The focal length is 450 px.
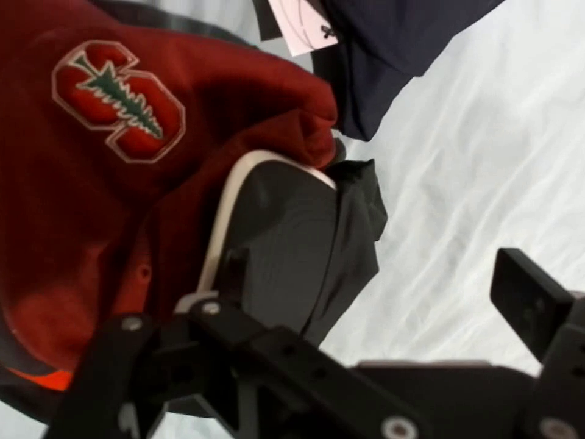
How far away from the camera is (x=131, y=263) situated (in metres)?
0.183

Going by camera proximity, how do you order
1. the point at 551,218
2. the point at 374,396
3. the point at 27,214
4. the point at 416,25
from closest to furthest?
1. the point at 374,396
2. the point at 27,214
3. the point at 416,25
4. the point at 551,218

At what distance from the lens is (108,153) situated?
7.52 inches

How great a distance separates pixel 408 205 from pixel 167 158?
10.94 inches

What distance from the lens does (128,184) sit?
19.4cm

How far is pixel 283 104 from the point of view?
0.741 ft

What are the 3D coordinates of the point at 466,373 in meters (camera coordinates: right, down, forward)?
(0.037, 0.033, 0.095)

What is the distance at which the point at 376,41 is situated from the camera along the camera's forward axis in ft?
0.846

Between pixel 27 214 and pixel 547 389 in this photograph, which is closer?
pixel 547 389

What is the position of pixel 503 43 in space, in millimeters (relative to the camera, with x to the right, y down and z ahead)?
(183, -152, 389)

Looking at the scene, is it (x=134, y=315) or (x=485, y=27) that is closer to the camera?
(x=134, y=315)

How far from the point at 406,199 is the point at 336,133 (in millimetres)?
111

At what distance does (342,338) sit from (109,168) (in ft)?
1.127

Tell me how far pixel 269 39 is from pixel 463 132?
0.693 feet

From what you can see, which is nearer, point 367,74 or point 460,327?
point 367,74

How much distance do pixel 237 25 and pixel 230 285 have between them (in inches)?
8.45

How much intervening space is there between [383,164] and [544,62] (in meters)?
0.185

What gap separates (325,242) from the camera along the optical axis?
0.221 metres

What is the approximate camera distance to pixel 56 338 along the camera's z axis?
0.175 m

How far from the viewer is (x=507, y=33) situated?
0.385 metres

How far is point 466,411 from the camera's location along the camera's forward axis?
0.274ft

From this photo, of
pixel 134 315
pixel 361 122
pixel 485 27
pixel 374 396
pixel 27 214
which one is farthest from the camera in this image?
pixel 485 27

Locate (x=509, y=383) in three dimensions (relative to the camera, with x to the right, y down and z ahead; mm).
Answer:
(44, 33, 91)
